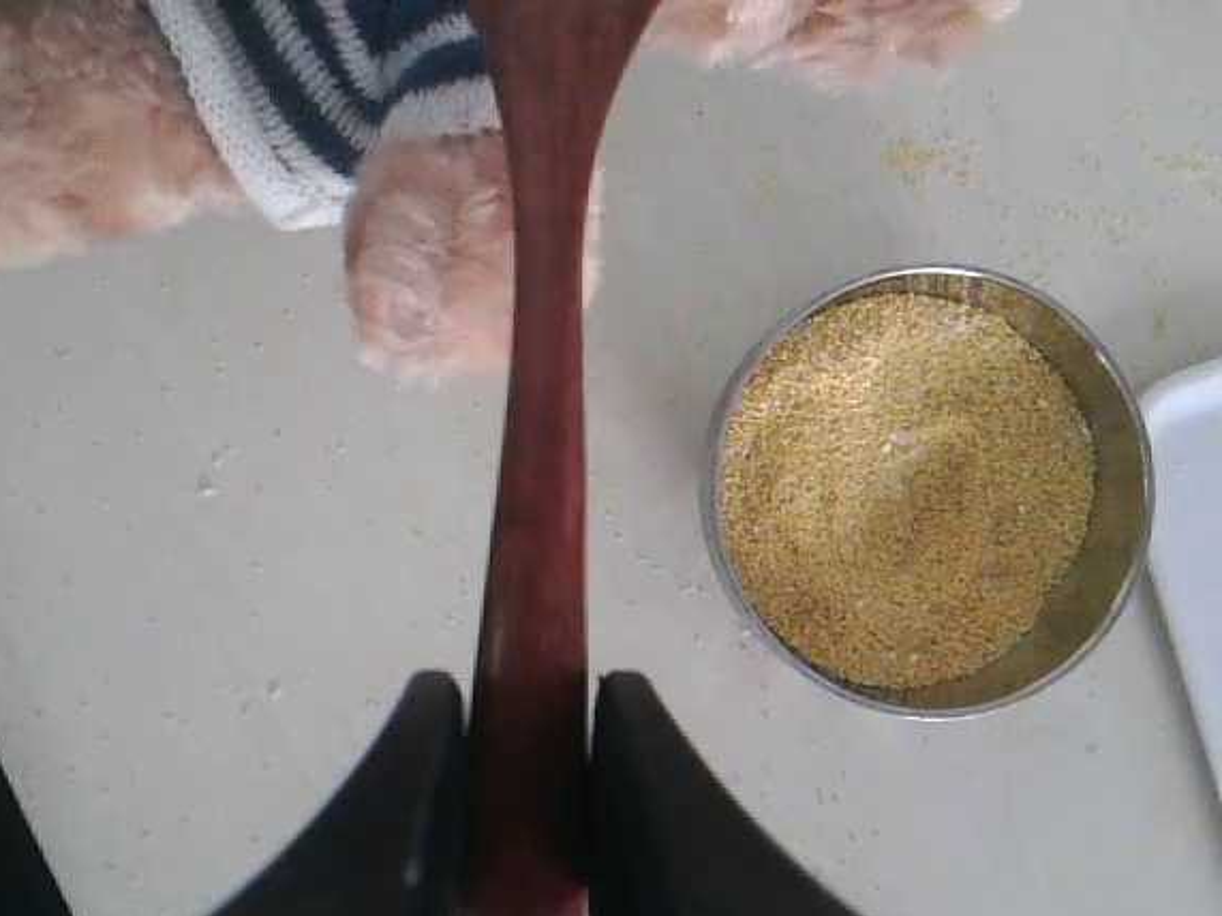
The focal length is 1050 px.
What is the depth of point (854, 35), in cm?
22.6
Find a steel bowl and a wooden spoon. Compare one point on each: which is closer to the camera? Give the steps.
Steel bowl: at (1086, 600), depth ~ 33.5 cm
Wooden spoon: at (559, 52), depth ~ 11.5 cm
Compare the depths: 11.5 < 33.5
Closer: wooden spoon
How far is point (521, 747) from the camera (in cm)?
10.5
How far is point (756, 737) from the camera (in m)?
0.381
